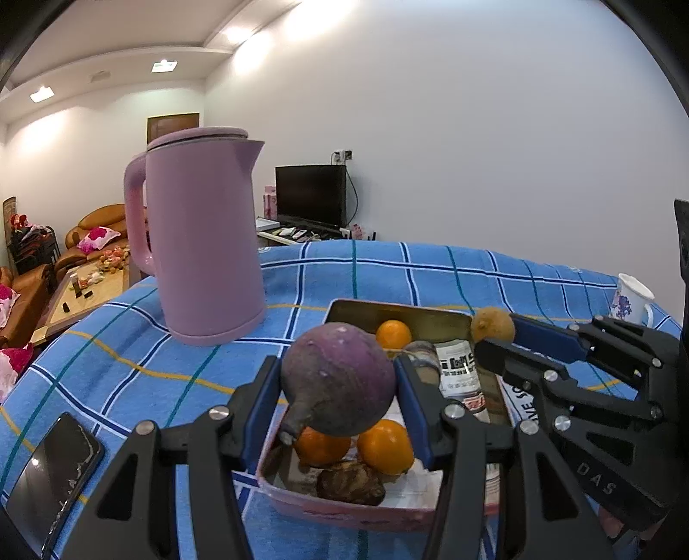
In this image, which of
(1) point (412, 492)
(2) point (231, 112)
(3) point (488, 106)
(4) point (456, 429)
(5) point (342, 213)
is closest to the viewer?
(4) point (456, 429)

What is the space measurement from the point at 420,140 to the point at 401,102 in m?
0.288

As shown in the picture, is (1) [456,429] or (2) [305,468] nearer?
(1) [456,429]

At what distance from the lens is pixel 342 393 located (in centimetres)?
9.1

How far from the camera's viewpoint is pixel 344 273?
36.5 centimetres

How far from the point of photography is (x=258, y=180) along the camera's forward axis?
2501mm

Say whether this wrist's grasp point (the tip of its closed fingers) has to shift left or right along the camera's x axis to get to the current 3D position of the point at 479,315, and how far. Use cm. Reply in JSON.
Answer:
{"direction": "right", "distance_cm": 7.9}

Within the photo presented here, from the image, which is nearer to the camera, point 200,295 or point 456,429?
point 456,429

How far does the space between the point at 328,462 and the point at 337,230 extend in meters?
1.687

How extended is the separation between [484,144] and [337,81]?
1.172 m

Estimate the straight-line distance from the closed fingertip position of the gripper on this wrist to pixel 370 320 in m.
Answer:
0.148

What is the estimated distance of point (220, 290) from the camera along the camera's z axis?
25.3 cm

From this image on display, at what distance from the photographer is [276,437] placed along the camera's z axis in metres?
0.127

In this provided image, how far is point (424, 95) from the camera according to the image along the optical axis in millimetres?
1145

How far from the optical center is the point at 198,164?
193 mm

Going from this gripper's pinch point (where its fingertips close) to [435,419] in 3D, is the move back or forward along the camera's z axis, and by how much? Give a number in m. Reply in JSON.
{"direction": "back", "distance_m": 0.058}

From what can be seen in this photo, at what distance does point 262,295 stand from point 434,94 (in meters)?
1.530

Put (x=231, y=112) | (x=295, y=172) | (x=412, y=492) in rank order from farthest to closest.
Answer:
1. (x=231, y=112)
2. (x=295, y=172)
3. (x=412, y=492)

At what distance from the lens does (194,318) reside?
0.826 feet

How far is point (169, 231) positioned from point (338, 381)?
224mm

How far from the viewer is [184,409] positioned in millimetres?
175

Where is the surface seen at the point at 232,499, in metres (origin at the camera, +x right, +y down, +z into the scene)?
(-0.026, 0.050, 0.047)

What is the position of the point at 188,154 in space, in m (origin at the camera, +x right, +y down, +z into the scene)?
(-0.134, -0.126, 0.185)

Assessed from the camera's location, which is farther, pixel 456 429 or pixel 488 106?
pixel 488 106

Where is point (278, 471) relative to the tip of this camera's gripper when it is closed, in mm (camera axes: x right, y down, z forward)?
(-38, 80, 9)

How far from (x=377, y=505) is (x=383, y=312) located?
0.610ft

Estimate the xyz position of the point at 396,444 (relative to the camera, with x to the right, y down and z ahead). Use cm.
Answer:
(3.5, 9.0, 13.6)
